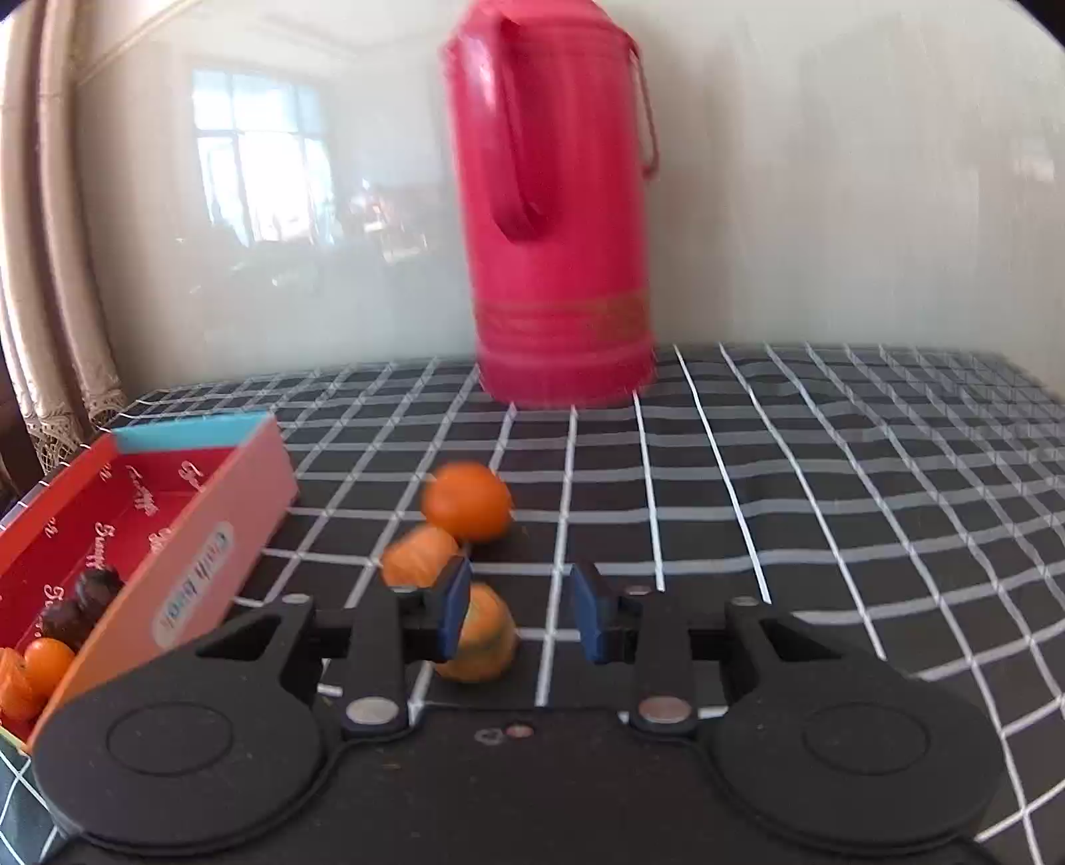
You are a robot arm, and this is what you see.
- What does the orange seen at <464, 500> measure across?
- To grasp the orange seen at <464, 500>, the gripper must open about 1.7 inches.
- how far apart the box seen at <120, 506> and the orange seen at <464, 500>
- In the real scene, the box seen at <120, 506> and the orange seen at <464, 500> are separated by 11.2 inches, point to point.
- How far does the camera sit from the box?
- The box has a depth from the camera of 11.0 inches.
- Depth reading at the orange seen at <464, 500>?
- The distance between the lens and the orange seen at <464, 500> is 8.8 inches.
